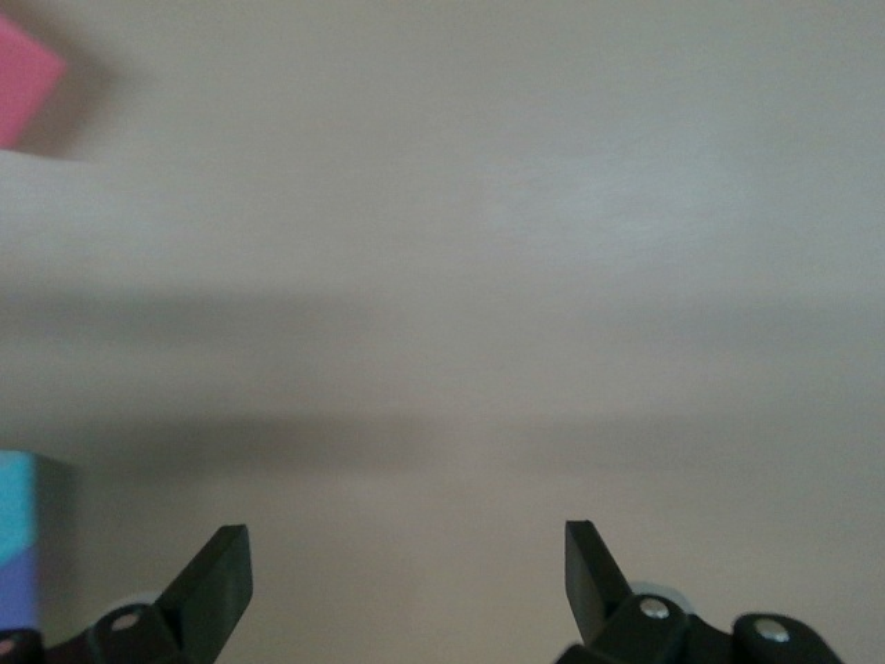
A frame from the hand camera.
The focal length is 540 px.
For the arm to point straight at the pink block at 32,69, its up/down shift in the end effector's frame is 180 mm up.
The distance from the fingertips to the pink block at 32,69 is 295 mm.
